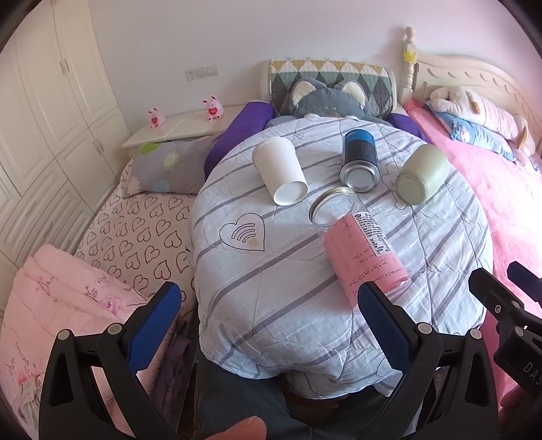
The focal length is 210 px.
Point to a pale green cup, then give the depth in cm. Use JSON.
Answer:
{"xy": [423, 175], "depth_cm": 25.5}

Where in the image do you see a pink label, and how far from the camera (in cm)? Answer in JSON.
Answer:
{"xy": [359, 247], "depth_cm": 19.1}

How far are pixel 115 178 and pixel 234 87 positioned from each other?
1334 millimetres

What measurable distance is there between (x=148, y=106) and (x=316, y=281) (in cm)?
188.2

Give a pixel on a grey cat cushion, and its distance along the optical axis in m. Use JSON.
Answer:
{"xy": [328, 102], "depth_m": 0.863}

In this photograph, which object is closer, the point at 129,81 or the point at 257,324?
the point at 257,324

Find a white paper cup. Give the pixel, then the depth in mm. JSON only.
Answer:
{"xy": [280, 171], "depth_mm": 292}

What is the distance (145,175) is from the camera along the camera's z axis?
3.453ft

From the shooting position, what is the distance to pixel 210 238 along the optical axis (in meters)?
0.29

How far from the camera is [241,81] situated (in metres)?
1.17

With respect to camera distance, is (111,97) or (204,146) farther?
(111,97)

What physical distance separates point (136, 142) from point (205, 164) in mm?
955

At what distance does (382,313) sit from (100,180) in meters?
2.04

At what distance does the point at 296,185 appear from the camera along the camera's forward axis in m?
0.29

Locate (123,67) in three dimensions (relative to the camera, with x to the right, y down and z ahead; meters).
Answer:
(-1.209, -1.268, 1.083)

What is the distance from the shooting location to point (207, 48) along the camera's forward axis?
1.00m

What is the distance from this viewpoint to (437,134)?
0.74 m

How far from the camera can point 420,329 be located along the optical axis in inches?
2.44

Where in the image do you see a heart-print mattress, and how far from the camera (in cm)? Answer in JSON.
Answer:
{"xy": [135, 230], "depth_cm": 91.9}

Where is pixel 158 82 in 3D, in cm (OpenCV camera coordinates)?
(-85.9, -106.1, 121.7)

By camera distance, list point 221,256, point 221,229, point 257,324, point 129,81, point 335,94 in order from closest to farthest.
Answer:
point 257,324, point 221,256, point 221,229, point 335,94, point 129,81

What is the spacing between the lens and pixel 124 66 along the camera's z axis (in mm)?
1078

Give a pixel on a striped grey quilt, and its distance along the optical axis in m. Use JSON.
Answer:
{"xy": [273, 271], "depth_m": 0.249}
